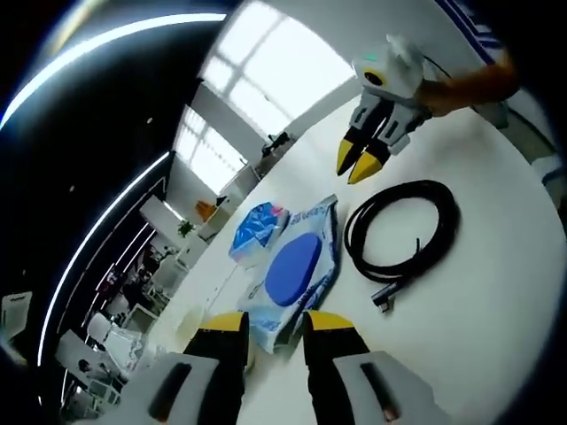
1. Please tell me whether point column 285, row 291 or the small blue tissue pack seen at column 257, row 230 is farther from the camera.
small blue tissue pack seen at column 257, row 230
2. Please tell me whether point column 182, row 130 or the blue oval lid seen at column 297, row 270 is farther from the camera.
point column 182, row 130
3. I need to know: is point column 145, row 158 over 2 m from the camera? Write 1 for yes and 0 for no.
1
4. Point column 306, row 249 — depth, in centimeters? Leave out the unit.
25.5
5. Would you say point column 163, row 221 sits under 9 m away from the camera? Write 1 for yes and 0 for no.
1
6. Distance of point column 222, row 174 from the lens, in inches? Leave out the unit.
152.1
